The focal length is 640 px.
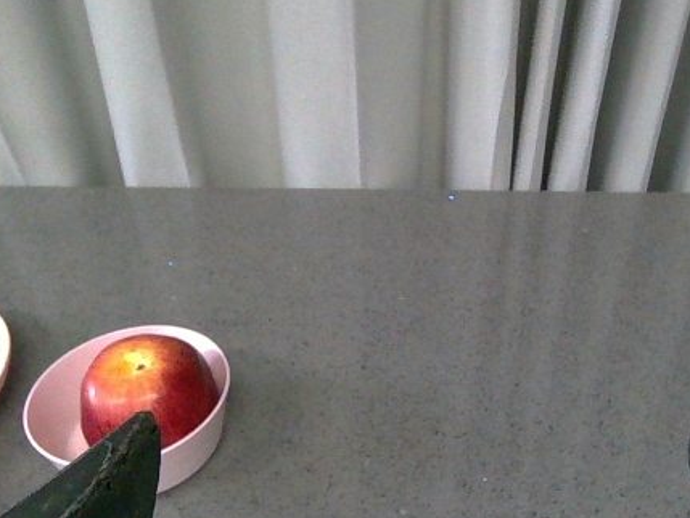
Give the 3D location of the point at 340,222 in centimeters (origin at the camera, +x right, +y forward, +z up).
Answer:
(-0.5, 67.5, 3.7)

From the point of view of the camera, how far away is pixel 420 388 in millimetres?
443

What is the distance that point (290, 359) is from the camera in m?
0.477

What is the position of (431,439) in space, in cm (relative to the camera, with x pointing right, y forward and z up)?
(5.5, 40.2, -11.6)

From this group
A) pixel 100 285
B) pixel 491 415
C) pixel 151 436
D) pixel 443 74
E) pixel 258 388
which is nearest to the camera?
pixel 151 436

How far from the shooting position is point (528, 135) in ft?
2.214

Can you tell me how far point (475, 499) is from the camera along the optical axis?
361mm

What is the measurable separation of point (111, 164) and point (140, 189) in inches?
2.39

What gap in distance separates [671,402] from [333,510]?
0.242 metres

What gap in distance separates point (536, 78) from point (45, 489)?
0.638 m

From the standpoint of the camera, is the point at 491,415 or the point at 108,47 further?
the point at 108,47

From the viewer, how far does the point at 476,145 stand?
27.17 inches

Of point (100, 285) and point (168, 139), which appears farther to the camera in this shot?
point (168, 139)

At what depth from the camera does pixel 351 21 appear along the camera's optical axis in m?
0.615

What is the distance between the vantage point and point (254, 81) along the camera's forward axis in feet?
2.308

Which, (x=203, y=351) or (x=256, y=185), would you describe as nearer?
(x=203, y=351)

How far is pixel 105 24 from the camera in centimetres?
66.5

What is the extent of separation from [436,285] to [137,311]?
255 mm

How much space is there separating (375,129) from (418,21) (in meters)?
0.115

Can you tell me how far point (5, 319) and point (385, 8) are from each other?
44.0cm

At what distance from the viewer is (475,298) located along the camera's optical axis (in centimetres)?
54.0

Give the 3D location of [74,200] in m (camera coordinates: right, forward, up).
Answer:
(-0.306, 0.741, 0.066)

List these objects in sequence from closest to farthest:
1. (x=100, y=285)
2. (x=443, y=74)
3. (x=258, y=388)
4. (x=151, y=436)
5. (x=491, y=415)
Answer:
(x=151, y=436)
(x=491, y=415)
(x=258, y=388)
(x=100, y=285)
(x=443, y=74)
